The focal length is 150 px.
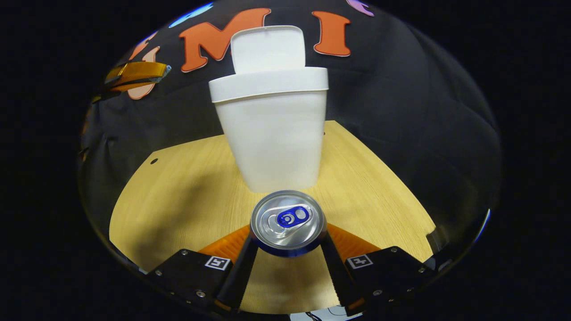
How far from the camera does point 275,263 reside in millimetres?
190

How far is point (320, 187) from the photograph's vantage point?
1.091ft

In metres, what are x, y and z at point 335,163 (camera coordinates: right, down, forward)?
(0.141, -0.004, 0.401)

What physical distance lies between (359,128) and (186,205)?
0.817 metres

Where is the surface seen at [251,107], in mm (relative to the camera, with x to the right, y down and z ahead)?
(-51, -96, 192)

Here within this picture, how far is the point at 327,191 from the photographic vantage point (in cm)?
32.0

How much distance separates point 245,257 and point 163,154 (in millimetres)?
822

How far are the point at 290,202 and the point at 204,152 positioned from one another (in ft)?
1.802

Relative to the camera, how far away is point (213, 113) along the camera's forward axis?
540 mm

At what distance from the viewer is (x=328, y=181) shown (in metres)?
0.345

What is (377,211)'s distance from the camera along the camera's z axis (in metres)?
0.251

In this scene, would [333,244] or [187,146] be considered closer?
[333,244]

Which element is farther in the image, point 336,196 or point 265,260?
point 336,196

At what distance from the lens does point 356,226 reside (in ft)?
0.765

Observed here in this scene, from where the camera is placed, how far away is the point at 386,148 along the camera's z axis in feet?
2.025

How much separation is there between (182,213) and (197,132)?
49.4cm

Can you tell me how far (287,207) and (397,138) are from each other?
72.6 centimetres

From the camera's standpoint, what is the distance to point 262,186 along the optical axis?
32.2cm

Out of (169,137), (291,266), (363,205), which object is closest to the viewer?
(291,266)

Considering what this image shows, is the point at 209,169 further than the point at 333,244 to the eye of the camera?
Yes

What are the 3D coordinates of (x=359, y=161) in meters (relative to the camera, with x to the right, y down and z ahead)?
(0.224, -0.012, 0.400)

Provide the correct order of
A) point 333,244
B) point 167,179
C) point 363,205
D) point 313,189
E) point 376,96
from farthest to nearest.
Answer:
point 376,96, point 167,179, point 313,189, point 363,205, point 333,244

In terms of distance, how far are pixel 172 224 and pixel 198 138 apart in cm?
53.6
